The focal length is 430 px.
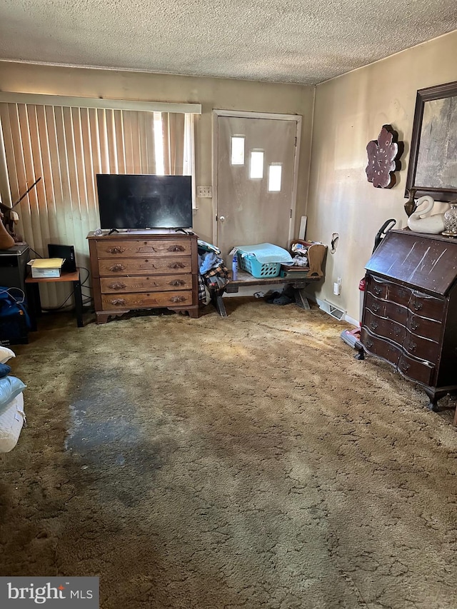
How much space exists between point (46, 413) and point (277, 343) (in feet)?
6.24

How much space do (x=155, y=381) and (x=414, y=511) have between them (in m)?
1.76

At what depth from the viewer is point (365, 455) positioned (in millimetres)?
2215

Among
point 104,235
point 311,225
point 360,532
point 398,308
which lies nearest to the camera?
point 360,532

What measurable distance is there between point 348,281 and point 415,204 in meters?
1.15

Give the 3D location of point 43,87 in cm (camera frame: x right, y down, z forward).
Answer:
(-168, -198, 389)

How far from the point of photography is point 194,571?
1555 mm

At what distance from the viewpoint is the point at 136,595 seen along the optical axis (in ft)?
4.79

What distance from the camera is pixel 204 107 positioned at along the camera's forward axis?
434 centimetres

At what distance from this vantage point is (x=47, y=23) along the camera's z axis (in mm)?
2779

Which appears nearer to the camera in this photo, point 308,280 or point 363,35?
point 363,35

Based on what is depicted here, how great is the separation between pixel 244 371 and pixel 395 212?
180cm

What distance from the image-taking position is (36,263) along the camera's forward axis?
12.6 ft

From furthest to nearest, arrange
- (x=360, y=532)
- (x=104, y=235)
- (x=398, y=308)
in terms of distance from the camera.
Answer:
(x=104, y=235)
(x=398, y=308)
(x=360, y=532)

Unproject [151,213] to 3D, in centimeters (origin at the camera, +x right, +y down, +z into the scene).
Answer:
(-74, -88, 412)

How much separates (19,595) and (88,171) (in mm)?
3631

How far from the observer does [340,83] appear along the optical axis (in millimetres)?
4109

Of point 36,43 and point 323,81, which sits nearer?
point 36,43

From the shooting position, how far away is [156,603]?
4.71ft

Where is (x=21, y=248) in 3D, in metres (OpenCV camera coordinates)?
(-1.82, -0.49, 3.74)

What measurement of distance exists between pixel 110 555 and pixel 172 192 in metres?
3.23

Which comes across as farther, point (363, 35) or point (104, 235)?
point (104, 235)

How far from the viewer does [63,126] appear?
4.02m
